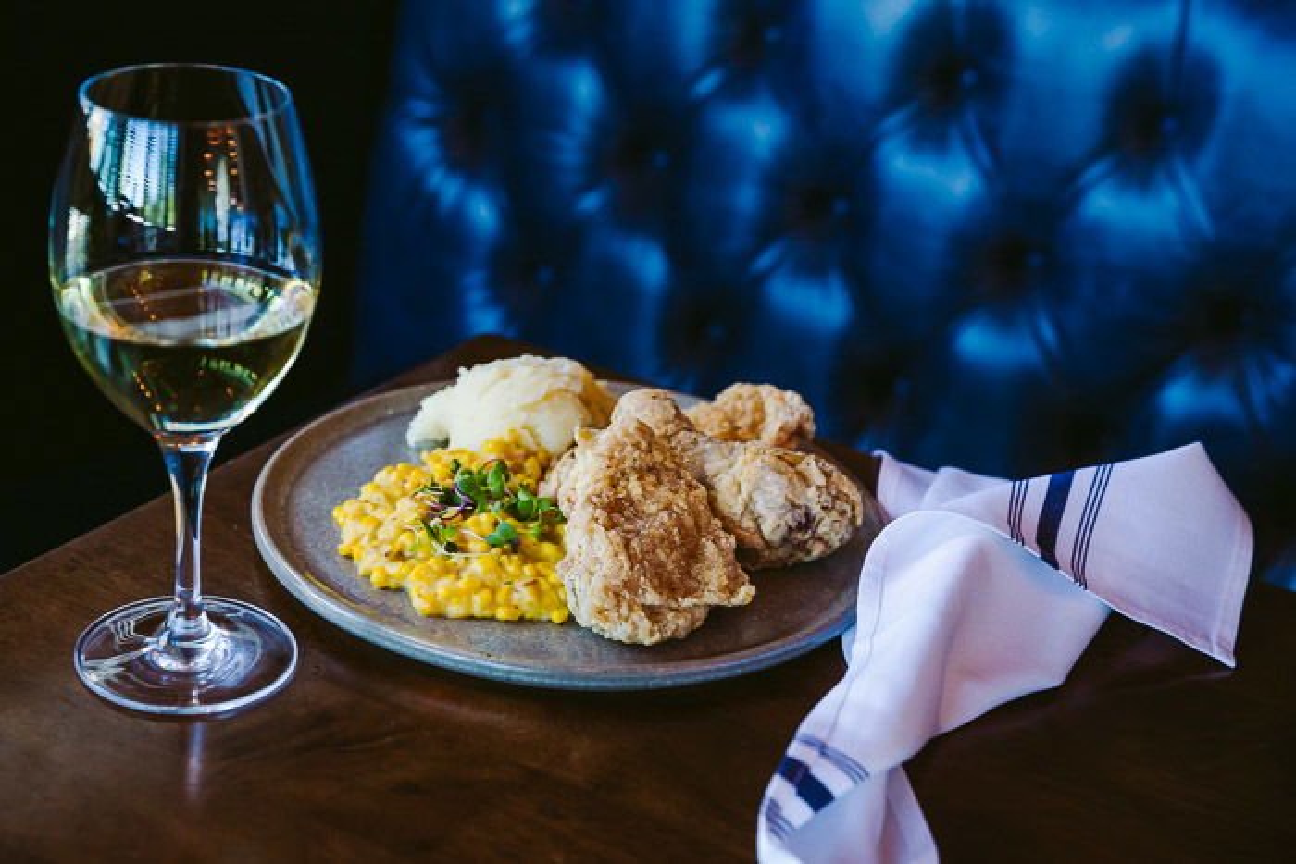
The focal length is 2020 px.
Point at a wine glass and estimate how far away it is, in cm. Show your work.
Position in the image: (184, 335)
Edge pixels: (184, 63), (189, 713)
Size in pixels = √((189 − 184)² + (713 − 63)²) = 650 px
Physical size ≈ 21.5 cm
Distance from the camera = focal length × physical size ÷ size in pixels = 2020 × 21.5 ÷ 650 = 66.8 cm
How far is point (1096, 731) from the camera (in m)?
0.74
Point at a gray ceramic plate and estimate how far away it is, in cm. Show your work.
Position in the image: (513, 644)
Edge pixels: (252, 511), (808, 650)
Size in pixels = √((808 − 252)² + (650 − 511)²) = 573 px
Physical size ≈ 21.5 cm
Distance from the camera = focal length × physical size ÷ size in pixels = 2020 × 21.5 ÷ 573 = 75.8 cm
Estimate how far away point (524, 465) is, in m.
0.84
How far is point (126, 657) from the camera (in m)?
0.71
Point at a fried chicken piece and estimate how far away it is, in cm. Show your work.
Position in the image: (760, 487)
Edge pixels: (617, 402), (847, 541)
Size in pixels = √((847 − 617)² + (541 − 402)²) = 269 px
Physical size ≈ 10.5 cm
Distance from the camera = focal length × physical size ÷ size in pixels = 2020 × 10.5 ÷ 269 = 78.8 cm
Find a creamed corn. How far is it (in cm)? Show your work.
Position in the image: (474, 559)
Edge pixels: (334, 507), (561, 583)
Size in pixels = √((561 − 334)² + (583 − 507)²) = 239 px
Physical size ≈ 9.0 cm
Distance from the camera = focal length × physical size ÷ size in pixels = 2020 × 9.0 ÷ 239 = 76.1 cm
